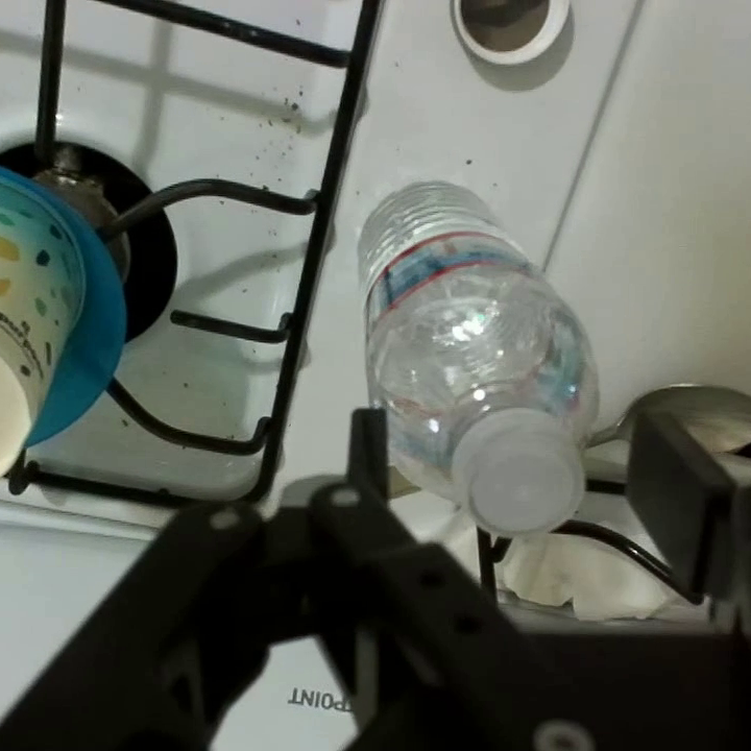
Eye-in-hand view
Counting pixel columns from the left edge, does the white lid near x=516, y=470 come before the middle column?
no
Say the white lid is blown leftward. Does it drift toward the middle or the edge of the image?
the middle
